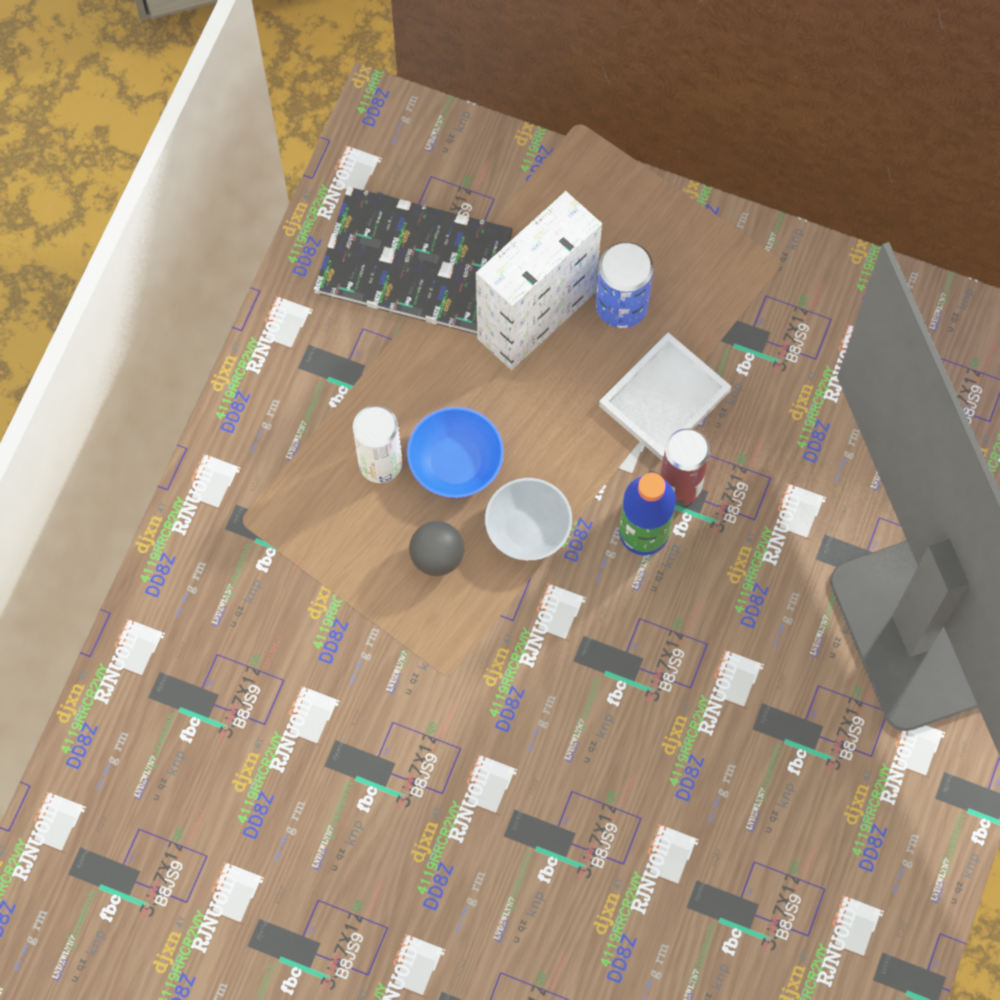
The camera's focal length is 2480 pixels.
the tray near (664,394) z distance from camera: 3.08 m
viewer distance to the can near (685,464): 2.91 m
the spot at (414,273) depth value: 3.12 m
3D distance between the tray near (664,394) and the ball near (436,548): 0.36 m
